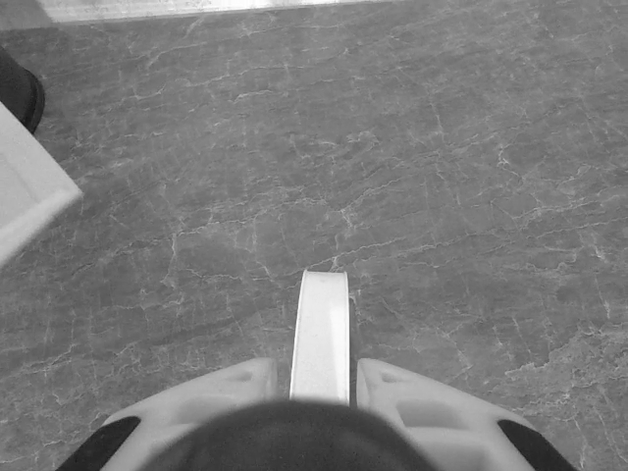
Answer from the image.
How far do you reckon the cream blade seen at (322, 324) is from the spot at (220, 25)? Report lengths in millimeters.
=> 434
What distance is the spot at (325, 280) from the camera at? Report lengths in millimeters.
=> 193
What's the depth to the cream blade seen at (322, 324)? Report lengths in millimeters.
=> 181
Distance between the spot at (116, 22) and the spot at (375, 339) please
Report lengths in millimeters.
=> 523
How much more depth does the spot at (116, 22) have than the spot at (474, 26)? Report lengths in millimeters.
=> 88
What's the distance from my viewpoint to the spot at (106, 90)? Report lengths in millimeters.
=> 434
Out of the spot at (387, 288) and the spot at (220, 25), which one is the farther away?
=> spot at (220, 25)
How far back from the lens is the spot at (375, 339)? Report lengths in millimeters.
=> 267
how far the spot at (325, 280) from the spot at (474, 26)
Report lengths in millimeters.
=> 372
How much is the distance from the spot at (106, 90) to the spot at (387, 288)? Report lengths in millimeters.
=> 387
